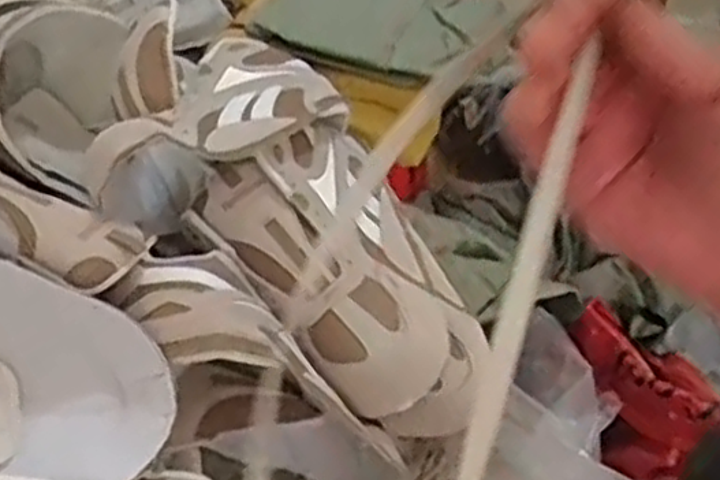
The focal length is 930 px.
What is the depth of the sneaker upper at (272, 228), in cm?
68.6
